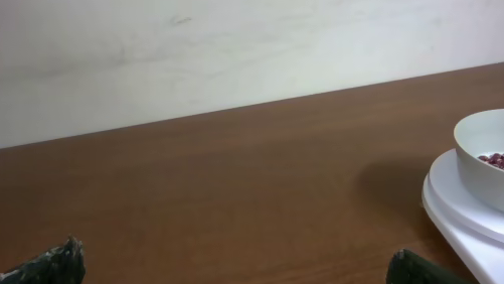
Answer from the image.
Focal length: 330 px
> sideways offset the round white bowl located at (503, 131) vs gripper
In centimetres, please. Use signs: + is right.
25.3
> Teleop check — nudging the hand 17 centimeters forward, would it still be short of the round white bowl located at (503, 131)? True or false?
True.
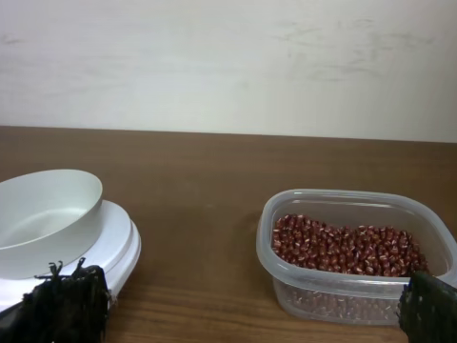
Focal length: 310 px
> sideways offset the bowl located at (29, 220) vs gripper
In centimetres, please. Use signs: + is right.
-23.9
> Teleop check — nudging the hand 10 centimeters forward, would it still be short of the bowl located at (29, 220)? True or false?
True.
